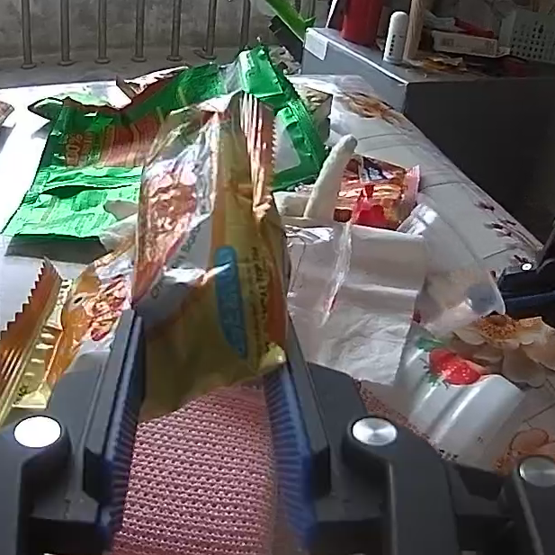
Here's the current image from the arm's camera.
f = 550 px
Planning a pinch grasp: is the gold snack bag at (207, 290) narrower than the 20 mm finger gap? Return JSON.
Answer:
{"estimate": false}
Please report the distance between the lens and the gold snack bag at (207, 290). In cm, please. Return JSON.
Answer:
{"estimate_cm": 10.6}
